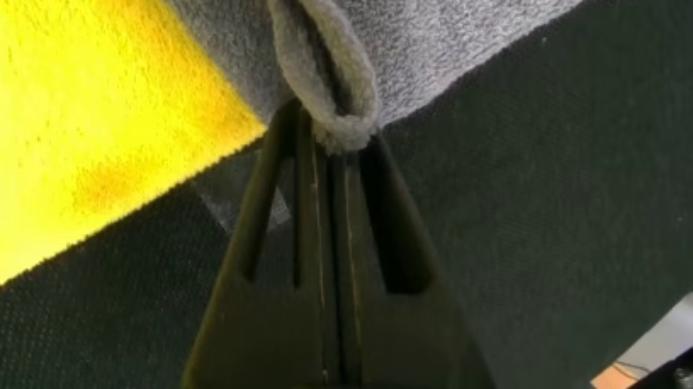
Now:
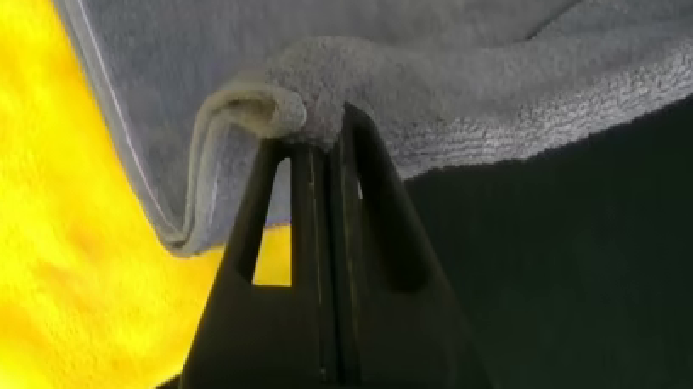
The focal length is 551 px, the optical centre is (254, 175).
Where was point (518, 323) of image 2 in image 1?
[567, 181]
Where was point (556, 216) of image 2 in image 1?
[644, 27]
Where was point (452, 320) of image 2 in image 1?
on the gripper
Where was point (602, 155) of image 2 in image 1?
out of view
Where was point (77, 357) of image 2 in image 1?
out of view
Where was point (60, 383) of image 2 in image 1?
out of view
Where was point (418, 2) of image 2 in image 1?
out of view
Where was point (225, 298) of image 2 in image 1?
on the gripper
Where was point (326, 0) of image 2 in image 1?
out of view
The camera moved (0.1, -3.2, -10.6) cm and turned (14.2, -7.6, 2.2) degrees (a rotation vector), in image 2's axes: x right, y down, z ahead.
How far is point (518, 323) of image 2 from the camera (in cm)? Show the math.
Match in image 1: (567, 181)
Lens distortion: small
With the camera's turn undone = (567, 181) rotated by (-14.2, 7.6, -2.2) degrees = (688, 313)
Disparity in x = 688 − 518 = 170 px
Pixels from centre = 688 − 254 = 434 px
Depth = (focal length × move right − pixels from centre × move ahead) ÷ disparity = (551 × 0.1 − 434 × (-10.6)) ÷ 170 = (55.1 − (-4600.4)) ÷ 170 = 4655.5 ÷ 170 = 27.4 cm
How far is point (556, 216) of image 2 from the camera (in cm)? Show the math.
Match in image 1: (644, 27)
Lens distortion: small
With the camera's turn undone = (644, 27) rotated by (-14.2, 7.6, -2.2) degrees = (742, 142)
Disparity in x = 742 − 556 = 186 px
Pixels from centre = 742 − 254 = 488 px
Depth = (focal length × move right − pixels from centre × move ahead) ÷ disparity = (551 × 0.1 − 488 × (-10.6)) ÷ 186 = (55.1 − (-5172.8)) ÷ 186 = 5227.9 ÷ 186 = 28.1 cm
